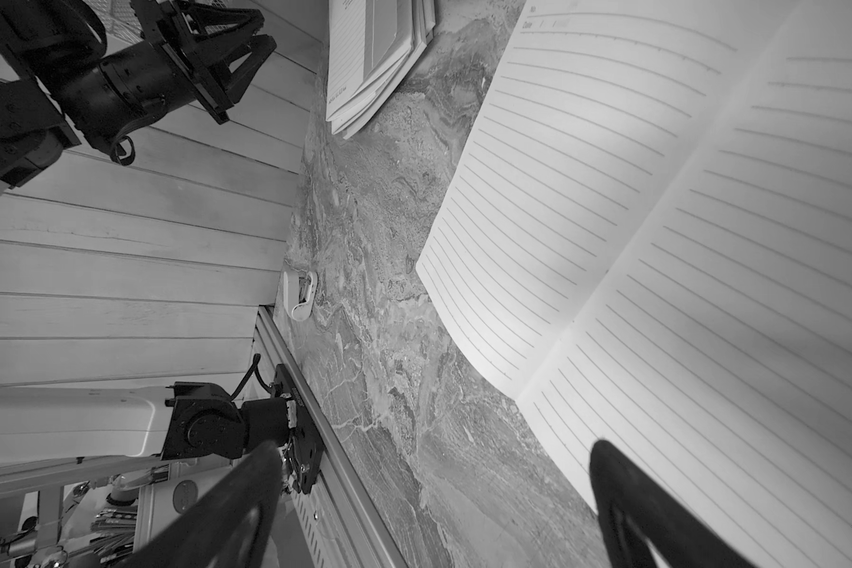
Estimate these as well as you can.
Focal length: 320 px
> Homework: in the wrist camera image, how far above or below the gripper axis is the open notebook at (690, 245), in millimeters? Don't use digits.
up by thirty-eight millimetres
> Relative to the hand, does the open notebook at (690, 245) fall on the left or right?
right
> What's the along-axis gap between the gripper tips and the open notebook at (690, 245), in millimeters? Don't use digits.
sixty-seven millimetres
